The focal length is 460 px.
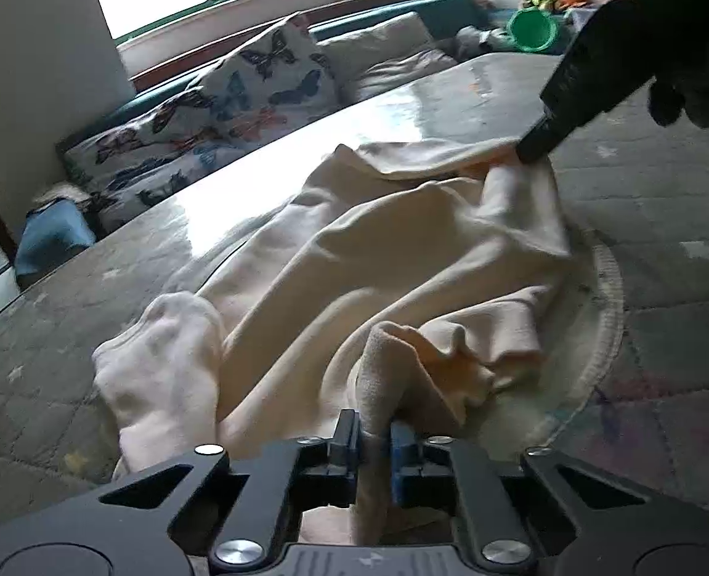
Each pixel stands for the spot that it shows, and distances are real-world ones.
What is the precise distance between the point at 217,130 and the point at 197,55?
1.978 ft

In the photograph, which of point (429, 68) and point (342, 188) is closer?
point (342, 188)

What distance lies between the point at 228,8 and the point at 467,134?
2462 mm

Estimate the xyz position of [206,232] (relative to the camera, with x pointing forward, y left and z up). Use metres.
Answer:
(0.420, 0.142, 0.054)

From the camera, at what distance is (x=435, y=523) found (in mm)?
150

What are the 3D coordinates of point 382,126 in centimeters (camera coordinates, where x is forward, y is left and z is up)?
(53.4, -3.3, 19.7)

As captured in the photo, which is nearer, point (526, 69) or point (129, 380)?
point (129, 380)

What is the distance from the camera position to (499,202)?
0.281 m

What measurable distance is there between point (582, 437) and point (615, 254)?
13.5 centimetres

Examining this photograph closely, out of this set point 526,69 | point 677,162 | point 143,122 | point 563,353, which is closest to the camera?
point 563,353

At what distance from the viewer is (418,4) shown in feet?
6.878

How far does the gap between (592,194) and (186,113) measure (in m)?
1.686

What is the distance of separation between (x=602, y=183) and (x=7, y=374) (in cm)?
54.2

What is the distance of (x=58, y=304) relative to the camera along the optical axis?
1.313 feet

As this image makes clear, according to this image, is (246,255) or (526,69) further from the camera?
(526,69)

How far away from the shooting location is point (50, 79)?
1453 mm

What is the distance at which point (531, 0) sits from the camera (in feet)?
6.633

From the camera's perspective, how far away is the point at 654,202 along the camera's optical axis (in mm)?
280

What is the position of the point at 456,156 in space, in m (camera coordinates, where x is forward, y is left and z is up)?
(0.335, -0.078, 0.101)

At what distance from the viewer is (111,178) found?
1507 mm

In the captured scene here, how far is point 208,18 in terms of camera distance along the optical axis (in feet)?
7.210

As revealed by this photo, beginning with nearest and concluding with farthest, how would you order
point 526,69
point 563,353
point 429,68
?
point 563,353, point 526,69, point 429,68

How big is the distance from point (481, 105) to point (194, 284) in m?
0.402
